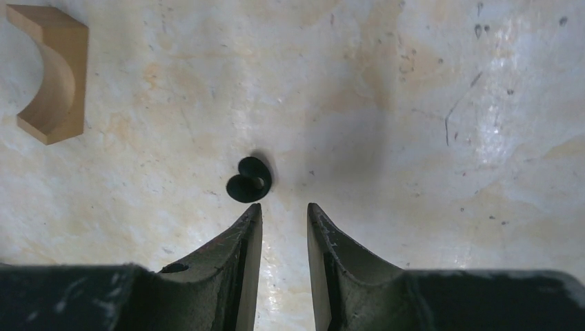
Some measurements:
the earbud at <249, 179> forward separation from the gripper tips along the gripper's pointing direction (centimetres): 2.3
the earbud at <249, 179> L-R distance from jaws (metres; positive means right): -0.020
